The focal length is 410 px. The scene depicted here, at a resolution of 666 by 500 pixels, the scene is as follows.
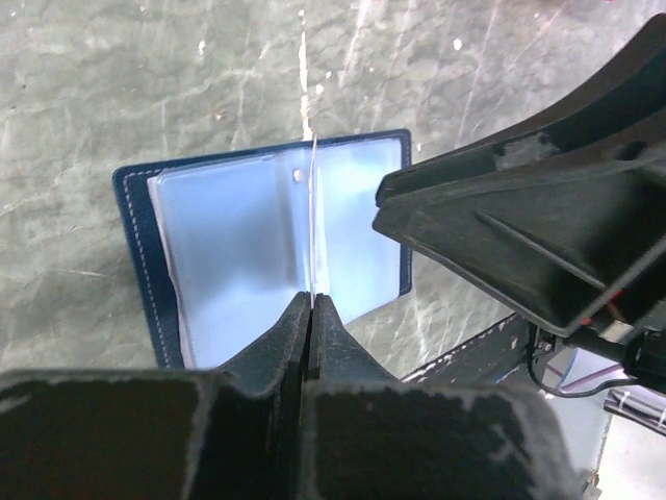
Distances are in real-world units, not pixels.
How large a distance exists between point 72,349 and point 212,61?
125 mm

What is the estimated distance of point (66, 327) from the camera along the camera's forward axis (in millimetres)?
151

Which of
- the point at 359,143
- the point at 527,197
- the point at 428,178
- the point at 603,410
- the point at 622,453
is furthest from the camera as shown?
the point at 622,453

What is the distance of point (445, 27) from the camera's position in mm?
240

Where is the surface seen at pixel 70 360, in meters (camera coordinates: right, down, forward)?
(-0.100, 0.041, 0.155)

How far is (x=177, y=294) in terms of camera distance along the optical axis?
173mm

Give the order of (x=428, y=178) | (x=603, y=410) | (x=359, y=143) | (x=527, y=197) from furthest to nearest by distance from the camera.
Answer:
(x=603, y=410) > (x=359, y=143) > (x=428, y=178) > (x=527, y=197)

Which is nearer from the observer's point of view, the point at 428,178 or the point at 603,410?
the point at 428,178

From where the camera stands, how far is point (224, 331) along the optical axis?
19.2 cm

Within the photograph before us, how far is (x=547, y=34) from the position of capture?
31.2cm

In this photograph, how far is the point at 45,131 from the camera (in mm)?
133

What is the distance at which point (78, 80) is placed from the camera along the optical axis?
13.6 cm

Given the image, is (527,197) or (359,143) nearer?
(527,197)

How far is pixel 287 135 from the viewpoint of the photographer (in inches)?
7.53

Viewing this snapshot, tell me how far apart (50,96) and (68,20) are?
0.025 meters

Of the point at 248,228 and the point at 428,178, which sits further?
the point at 248,228

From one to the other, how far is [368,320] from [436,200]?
0.441ft

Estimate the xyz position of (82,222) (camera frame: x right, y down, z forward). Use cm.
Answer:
(-9.0, -1.1, 14.7)

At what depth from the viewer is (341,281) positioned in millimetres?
232

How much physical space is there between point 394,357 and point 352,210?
120 millimetres

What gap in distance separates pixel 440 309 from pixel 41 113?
266mm

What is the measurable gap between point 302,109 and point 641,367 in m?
0.412

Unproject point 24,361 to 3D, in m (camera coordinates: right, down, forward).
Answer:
(-0.111, 0.039, 0.145)
